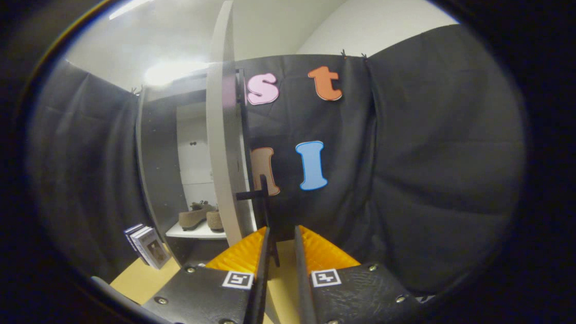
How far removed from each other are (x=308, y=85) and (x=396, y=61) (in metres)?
0.60

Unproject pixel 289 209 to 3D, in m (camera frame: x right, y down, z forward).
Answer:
(0.009, 0.330, 0.983)

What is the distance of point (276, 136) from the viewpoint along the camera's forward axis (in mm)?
947

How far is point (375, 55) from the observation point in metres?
0.80

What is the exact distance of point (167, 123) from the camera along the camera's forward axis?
0.59m

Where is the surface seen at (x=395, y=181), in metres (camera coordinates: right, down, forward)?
(0.611, 0.129, 0.817)

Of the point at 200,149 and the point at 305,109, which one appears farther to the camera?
the point at 305,109

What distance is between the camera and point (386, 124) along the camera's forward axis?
2.818ft

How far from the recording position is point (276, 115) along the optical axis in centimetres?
94.1

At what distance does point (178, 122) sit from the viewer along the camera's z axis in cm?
68.3

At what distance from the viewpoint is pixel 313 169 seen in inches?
38.21

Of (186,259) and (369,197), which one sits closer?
(186,259)

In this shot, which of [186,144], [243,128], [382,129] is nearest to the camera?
[243,128]

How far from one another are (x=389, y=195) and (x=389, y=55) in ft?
3.26

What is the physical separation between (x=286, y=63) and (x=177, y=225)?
1187 millimetres

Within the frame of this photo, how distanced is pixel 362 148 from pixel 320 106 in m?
0.39

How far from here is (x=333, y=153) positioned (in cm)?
97.1
